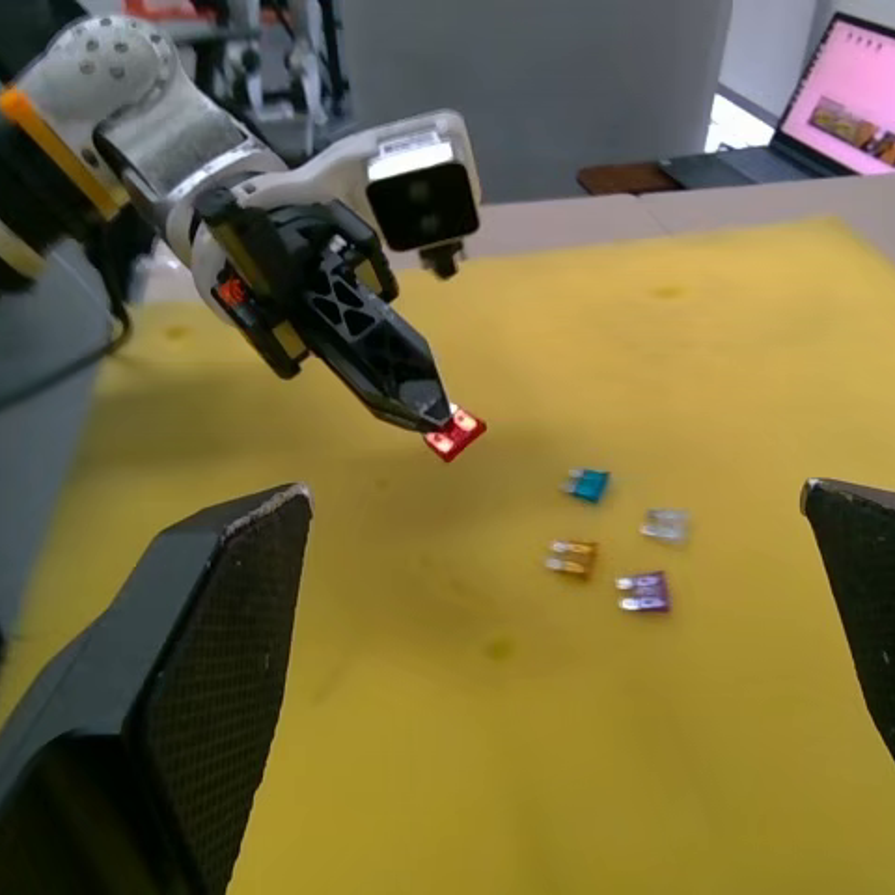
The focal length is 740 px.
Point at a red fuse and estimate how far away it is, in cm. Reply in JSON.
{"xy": [446, 442], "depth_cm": 26.0}
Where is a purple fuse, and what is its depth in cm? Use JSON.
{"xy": [646, 592], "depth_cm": 29.3}
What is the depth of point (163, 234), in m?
0.296
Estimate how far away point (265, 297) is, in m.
0.254
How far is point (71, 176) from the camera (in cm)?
30.4
